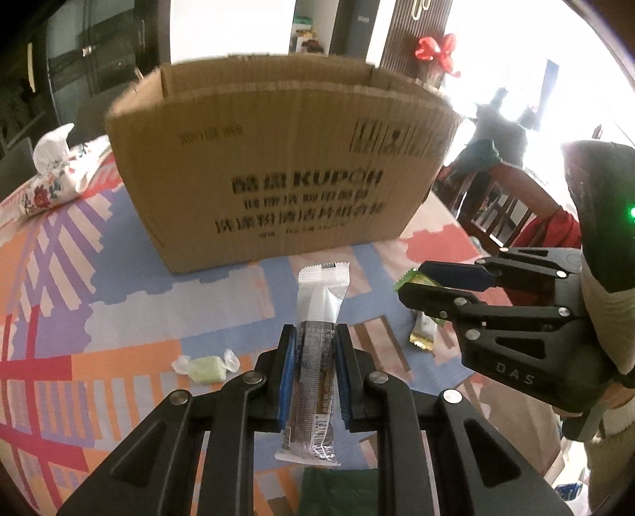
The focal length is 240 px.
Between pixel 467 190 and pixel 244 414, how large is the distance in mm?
513

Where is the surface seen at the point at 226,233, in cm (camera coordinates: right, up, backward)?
(-6.3, 2.6, -16.5)

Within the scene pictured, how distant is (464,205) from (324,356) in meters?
0.515

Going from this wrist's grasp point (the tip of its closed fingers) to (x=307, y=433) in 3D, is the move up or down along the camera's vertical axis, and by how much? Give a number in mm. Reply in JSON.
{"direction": "down", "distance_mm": 41}

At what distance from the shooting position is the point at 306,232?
19.3 centimetres

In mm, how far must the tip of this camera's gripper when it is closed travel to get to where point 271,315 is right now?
63

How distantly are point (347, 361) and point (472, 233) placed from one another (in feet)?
1.711

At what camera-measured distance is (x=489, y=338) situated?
8.5 cm

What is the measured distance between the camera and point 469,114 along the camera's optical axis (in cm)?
220.6

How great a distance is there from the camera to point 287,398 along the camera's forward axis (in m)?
0.078

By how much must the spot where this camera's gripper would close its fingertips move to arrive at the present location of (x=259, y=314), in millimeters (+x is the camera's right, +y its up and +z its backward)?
(-42, 1, -53)

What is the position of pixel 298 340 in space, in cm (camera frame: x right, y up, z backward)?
(-0.7, -3.3, -11.2)

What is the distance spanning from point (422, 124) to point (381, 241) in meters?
0.134

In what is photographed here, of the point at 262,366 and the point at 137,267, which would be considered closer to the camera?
the point at 262,366

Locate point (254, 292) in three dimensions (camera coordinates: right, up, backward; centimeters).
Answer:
(-4.8, -1.8, -19.2)

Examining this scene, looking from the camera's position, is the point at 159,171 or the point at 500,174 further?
the point at 500,174

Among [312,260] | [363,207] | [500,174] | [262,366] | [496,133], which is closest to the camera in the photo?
[262,366]

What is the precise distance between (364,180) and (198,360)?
0.170m

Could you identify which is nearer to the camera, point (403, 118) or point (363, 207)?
point (403, 118)

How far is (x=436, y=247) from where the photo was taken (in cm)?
25.0

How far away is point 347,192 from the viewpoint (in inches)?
6.51

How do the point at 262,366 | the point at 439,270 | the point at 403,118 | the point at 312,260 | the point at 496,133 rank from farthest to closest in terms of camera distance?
the point at 496,133 → the point at 312,260 → the point at 439,270 → the point at 403,118 → the point at 262,366

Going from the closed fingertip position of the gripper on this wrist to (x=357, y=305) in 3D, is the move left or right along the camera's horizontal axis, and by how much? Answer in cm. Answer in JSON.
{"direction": "right", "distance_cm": 3.6}

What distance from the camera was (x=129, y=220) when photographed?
21.5cm

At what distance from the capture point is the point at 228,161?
11.6 cm

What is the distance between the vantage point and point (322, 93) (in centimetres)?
9.6

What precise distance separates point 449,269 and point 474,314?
2.15 inches
